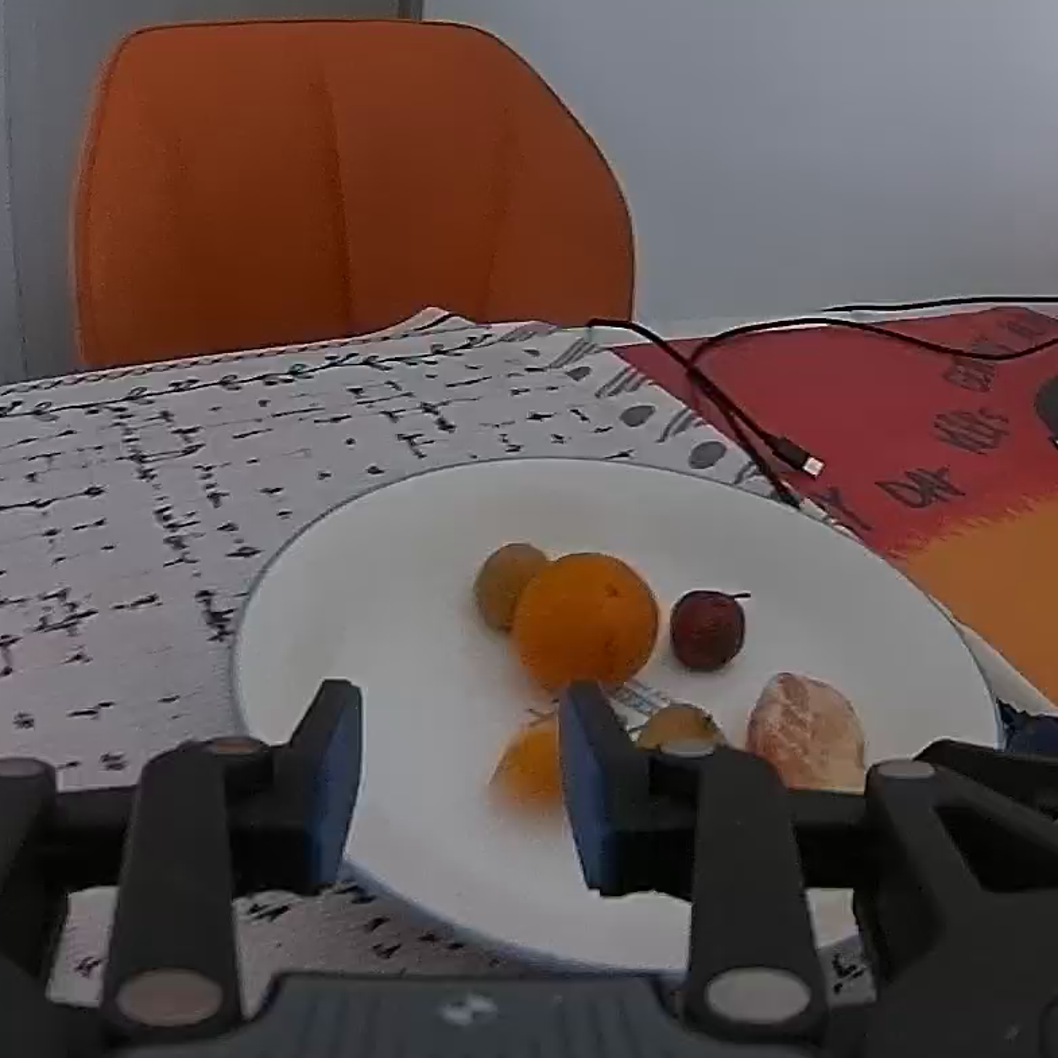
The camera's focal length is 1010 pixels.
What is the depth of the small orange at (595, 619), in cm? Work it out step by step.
Real span ≈ 4.2 cm
Edges: (513, 623), (659, 616)
Apparent span = √((659 - 513)² + (623 - 616)²) = 146 px
Distance from the camera = focal length · real span / apparent span = 1010 · 4.2 / 146 = 29.1 cm
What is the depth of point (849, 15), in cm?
89.2
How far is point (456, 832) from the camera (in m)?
0.237
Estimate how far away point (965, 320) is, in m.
0.690
